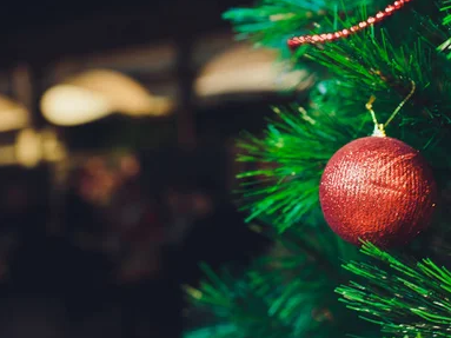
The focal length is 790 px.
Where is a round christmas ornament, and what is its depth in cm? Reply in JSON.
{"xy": [378, 191], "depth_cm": 46.4}
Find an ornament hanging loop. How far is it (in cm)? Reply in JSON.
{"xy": [383, 126], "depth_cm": 50.5}
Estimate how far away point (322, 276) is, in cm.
61.0
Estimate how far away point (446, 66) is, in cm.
52.0
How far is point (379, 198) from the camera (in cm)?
46.5
